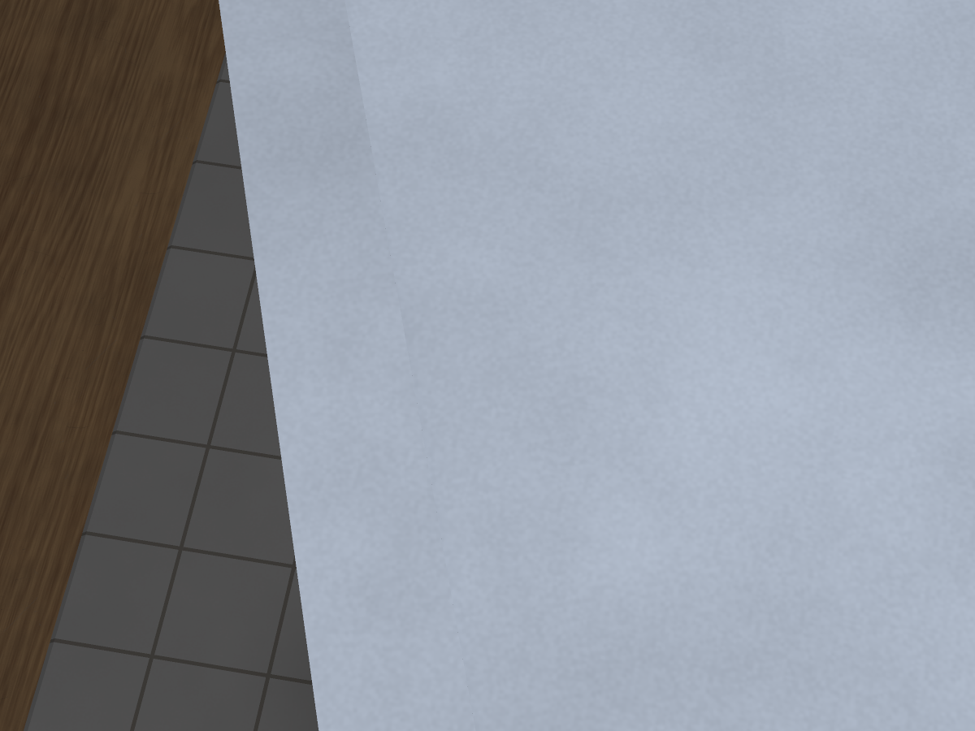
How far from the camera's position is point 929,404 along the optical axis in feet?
0.72

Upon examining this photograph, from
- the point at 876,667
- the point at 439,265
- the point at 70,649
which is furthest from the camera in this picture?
the point at 70,649

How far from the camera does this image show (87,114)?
1732 mm

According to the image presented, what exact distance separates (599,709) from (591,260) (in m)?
0.06

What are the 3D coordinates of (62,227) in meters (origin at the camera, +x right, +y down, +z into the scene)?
(-0.382, -0.125, 1.671)

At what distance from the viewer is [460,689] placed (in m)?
0.20

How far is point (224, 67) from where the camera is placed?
78.8 centimetres

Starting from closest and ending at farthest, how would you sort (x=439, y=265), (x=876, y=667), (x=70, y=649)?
(x=876, y=667), (x=439, y=265), (x=70, y=649)

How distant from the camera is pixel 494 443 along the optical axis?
215 millimetres

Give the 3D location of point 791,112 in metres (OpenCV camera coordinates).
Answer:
(0.039, -0.033, 0.239)

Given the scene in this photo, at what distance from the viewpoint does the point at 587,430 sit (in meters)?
0.22

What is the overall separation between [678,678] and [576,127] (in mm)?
74

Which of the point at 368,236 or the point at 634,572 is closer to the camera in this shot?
the point at 634,572

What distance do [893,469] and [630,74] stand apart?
2.50 inches

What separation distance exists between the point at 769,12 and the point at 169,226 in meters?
1.46

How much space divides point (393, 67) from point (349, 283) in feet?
0.11

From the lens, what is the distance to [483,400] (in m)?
0.22

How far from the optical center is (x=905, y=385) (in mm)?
220

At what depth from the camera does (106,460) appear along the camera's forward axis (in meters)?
0.70

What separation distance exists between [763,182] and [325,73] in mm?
58

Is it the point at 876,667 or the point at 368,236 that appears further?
the point at 368,236

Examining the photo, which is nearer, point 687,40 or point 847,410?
point 847,410

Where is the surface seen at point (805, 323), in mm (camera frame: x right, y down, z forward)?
(38, -5, 224)
